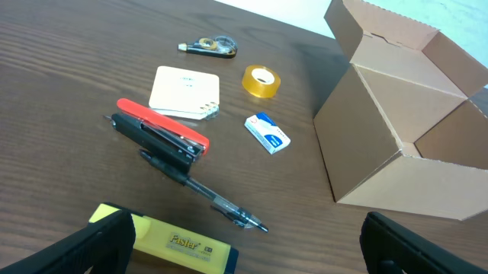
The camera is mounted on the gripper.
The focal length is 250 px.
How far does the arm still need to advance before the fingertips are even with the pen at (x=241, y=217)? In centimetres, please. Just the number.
10.1
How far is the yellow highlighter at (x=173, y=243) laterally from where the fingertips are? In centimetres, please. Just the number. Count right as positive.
-5.5
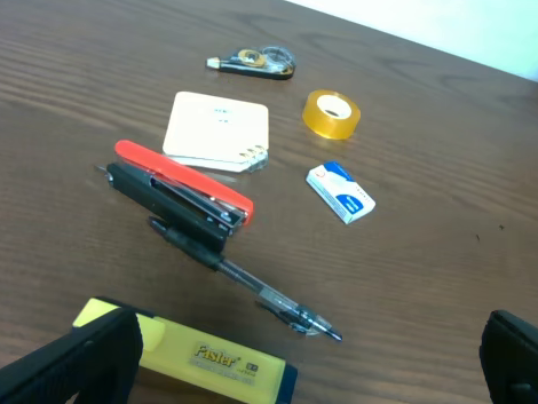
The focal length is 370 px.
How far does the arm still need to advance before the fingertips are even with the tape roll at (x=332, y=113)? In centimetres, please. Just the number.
29.0
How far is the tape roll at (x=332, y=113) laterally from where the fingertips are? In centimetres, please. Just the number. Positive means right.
2.3
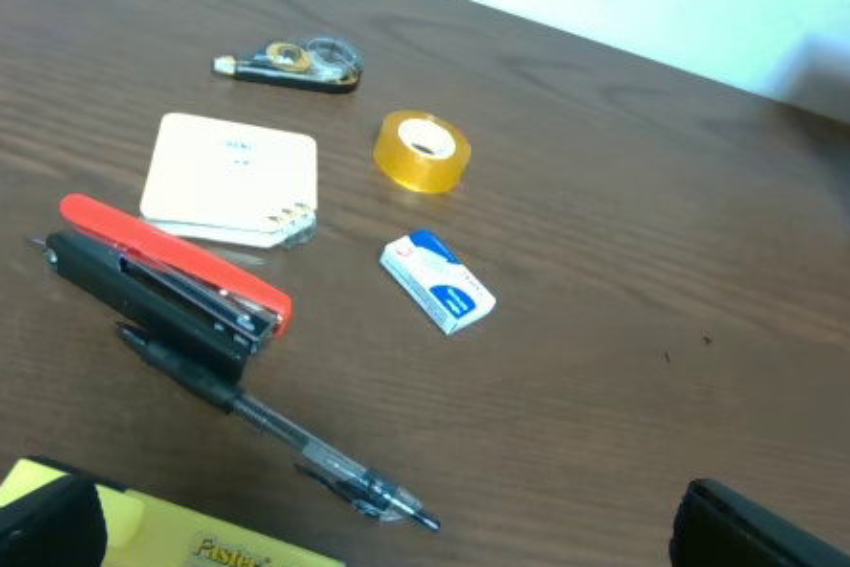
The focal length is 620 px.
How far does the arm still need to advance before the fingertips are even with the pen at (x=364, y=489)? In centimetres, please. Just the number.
10.1
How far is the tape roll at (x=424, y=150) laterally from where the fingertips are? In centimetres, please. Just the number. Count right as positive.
2.3
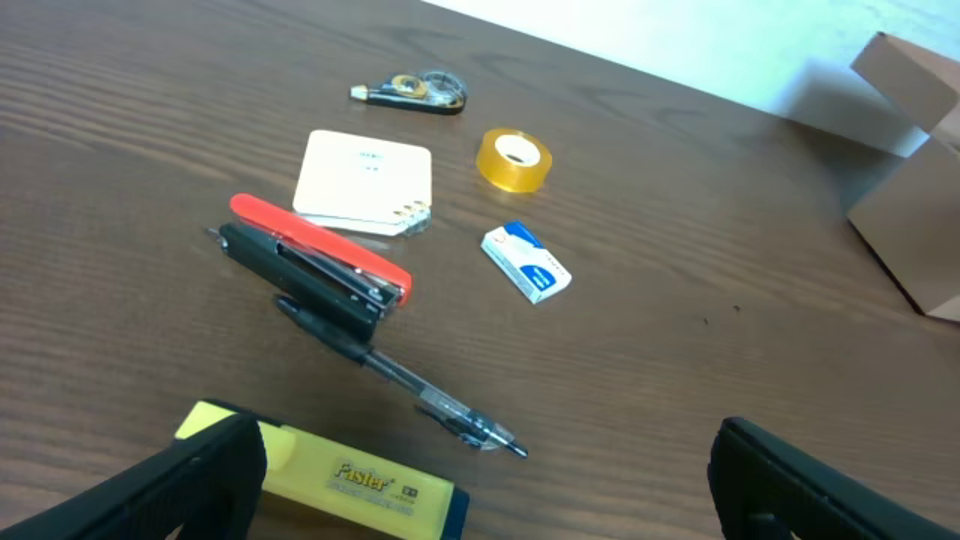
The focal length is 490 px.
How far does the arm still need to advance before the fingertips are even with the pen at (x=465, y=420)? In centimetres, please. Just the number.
10.3
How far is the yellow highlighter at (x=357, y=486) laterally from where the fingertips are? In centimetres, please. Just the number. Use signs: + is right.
-4.9
